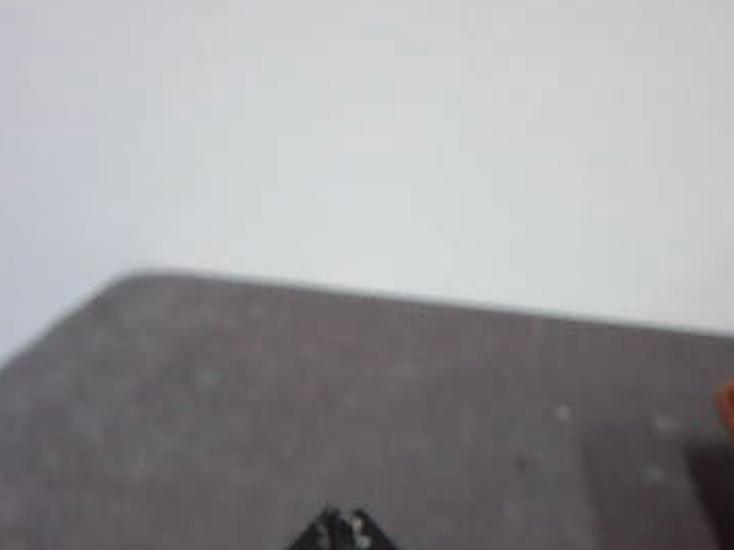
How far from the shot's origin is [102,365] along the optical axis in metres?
0.62

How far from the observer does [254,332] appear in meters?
0.69

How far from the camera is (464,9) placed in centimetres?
72.0

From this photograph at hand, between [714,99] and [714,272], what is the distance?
136mm

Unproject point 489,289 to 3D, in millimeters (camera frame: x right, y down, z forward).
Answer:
(102, 12, 785)

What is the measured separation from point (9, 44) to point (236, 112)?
0.18 metres

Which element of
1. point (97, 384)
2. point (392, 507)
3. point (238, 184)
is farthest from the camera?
point (238, 184)

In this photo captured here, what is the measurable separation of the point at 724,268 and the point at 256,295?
1.242 feet

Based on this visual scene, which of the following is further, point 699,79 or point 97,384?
point 699,79

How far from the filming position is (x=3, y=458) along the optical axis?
0.49 meters

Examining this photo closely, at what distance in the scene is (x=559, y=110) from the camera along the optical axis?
0.74 metres

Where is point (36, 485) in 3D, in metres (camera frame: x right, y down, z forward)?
(-0.169, 0.107, 0.468)

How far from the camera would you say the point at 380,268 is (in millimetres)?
786

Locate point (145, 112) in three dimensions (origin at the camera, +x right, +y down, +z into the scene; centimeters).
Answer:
(-17.7, -13.0, 75.9)

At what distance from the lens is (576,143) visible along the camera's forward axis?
74.3 cm

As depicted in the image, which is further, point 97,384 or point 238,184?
point 238,184

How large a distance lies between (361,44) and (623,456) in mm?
369

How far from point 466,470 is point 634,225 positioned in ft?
1.05

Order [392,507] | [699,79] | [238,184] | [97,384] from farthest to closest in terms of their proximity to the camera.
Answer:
1. [238,184]
2. [699,79]
3. [97,384]
4. [392,507]

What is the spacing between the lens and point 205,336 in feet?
2.24

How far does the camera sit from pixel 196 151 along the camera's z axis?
2.512 ft

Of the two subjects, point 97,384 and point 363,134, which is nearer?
point 97,384

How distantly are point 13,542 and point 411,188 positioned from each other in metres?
0.44
